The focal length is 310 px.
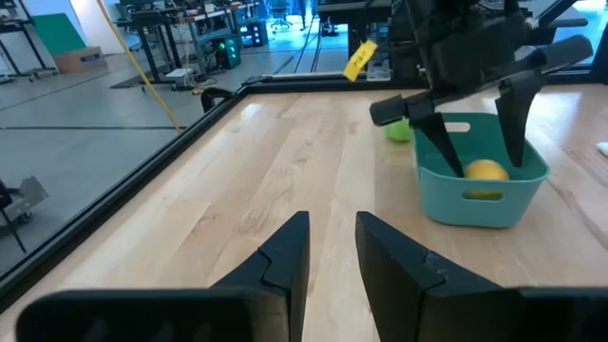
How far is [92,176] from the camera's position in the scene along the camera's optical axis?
209.9cm

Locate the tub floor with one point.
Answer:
[454,169]

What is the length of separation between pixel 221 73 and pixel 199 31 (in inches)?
27.95

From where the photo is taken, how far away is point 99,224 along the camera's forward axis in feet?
1.110

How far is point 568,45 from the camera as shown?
248mm

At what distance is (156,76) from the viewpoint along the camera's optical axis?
3782 mm

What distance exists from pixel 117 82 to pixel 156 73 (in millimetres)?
1126

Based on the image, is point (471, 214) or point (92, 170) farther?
point (92, 170)

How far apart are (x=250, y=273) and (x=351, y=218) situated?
259mm

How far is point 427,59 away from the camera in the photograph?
0.282 m

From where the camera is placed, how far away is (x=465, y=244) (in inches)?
10.55

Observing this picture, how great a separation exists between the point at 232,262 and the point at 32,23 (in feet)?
19.714

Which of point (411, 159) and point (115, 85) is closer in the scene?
point (411, 159)

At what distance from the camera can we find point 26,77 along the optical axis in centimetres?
484.6

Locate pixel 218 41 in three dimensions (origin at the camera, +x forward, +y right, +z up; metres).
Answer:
(4.068, -1.174, 1.760)

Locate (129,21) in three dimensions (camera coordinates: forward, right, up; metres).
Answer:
(3.347, -1.942, 1.675)

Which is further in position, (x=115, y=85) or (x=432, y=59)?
(x=115, y=85)

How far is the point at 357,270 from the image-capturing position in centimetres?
25.6
